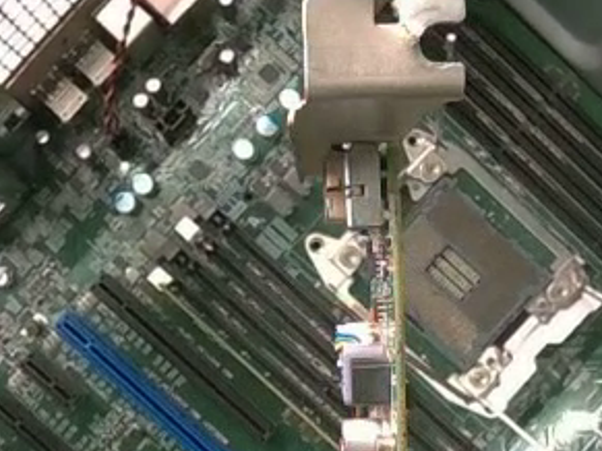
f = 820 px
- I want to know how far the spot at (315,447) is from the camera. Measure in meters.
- It's about 0.312 meters away.
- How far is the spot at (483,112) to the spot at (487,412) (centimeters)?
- Roughly 11.7 centimeters in a straight line.
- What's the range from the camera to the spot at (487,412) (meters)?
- Close to 0.314 meters.
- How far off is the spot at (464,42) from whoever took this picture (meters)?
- Its depth is about 0.325 meters.
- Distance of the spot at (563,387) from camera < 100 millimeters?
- No
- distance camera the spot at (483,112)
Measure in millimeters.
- Its depth is about 324 millimeters.
